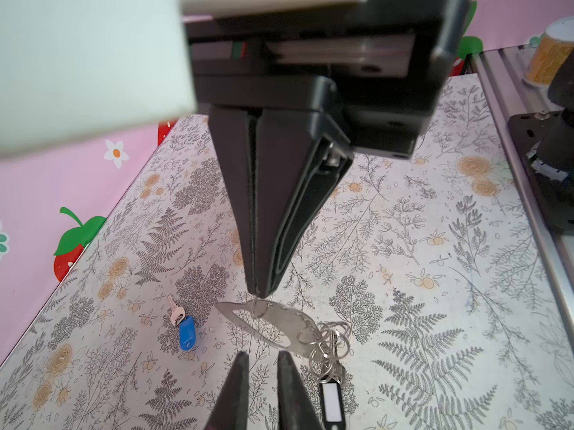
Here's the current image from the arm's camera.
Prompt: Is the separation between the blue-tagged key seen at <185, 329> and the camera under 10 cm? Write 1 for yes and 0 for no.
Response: 0

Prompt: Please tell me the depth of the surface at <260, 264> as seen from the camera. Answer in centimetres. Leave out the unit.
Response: 10.5

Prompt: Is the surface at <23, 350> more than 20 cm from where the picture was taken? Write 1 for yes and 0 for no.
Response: 1

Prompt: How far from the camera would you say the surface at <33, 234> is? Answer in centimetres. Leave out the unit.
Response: 40.1

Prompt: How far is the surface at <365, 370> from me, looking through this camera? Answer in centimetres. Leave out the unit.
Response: 25.6

